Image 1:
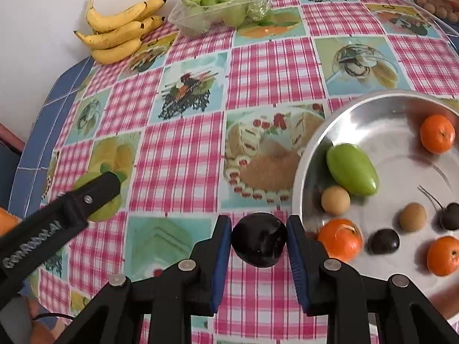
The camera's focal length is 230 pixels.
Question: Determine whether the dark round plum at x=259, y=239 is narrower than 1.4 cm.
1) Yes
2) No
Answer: 2) No

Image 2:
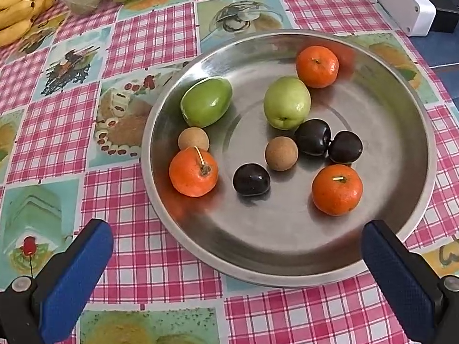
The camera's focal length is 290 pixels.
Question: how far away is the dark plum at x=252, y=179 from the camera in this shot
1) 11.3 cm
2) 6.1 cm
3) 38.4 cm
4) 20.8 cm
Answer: 4) 20.8 cm

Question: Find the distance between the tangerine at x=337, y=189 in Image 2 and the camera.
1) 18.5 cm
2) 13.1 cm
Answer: 1) 18.5 cm

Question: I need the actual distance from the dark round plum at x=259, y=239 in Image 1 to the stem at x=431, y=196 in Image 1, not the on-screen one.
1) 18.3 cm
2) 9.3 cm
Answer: 1) 18.3 cm

